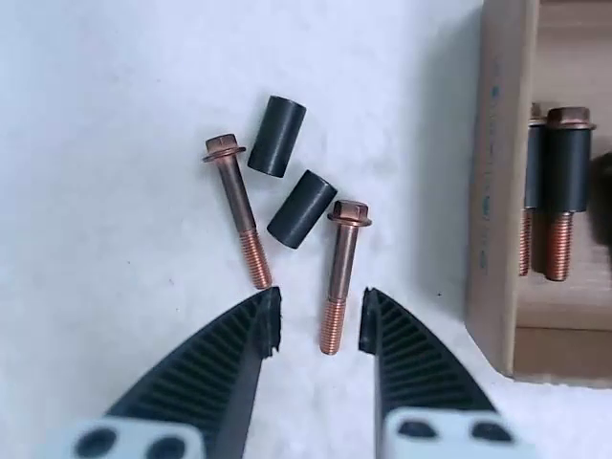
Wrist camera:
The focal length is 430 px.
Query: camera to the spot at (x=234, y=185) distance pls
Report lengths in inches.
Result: I'd say 8 inches.
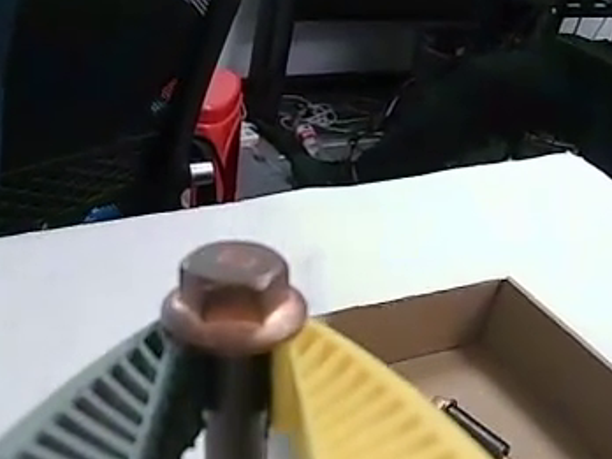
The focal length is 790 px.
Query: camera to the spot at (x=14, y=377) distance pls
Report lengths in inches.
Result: I'd say 18 inches.
